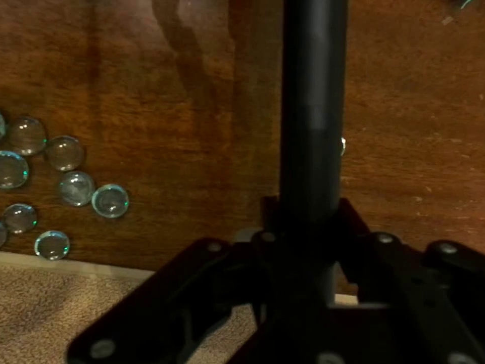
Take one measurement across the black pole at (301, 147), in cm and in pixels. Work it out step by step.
True size ≈ 2.3 cm
Edge pixels: (280, 147), (340, 148)
Size in the image = sqrt((340 - 280)^2 + (148 - 147)^2) = 60 px
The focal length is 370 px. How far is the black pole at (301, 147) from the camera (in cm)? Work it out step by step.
Distance from the camera = focal length * true size / size in the image = 370 * 2.3 / 60 = 14.2 cm
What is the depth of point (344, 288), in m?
0.291
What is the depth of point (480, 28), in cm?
24.7
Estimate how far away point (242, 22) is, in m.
0.208
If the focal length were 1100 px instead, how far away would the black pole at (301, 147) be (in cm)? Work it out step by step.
Distance from the camera = focal length * true size / size in the image = 1100 * 2.3 / 60 = 42.2 cm
